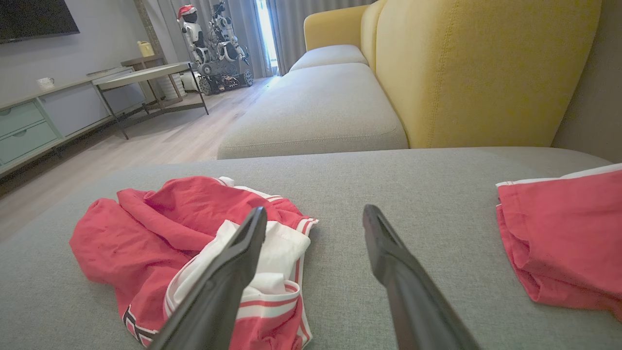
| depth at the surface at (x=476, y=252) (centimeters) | 24.2 |
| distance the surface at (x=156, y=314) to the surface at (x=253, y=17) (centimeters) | 399.4 |
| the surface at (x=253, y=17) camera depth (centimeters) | 323.3 |
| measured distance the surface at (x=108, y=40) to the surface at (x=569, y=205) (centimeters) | 361.9 |
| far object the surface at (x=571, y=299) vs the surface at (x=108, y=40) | surface at (x=108, y=40) |
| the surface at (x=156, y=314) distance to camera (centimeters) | 22.0 |
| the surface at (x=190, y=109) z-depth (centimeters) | 235.2 |
